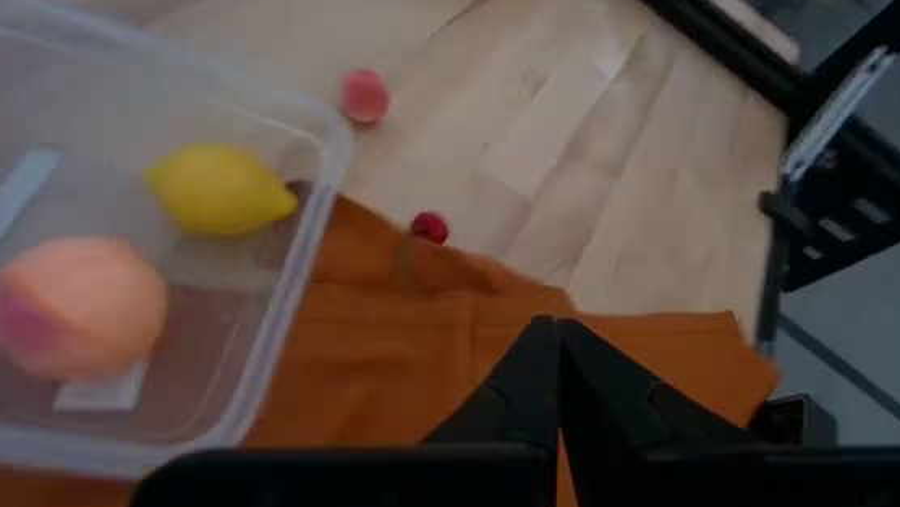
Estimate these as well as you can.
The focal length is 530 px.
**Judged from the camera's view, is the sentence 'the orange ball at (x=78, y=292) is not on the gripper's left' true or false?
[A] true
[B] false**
B

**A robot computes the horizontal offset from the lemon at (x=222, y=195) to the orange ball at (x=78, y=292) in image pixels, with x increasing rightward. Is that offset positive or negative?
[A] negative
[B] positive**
A

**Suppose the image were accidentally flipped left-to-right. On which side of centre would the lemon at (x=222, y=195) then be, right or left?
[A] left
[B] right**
B

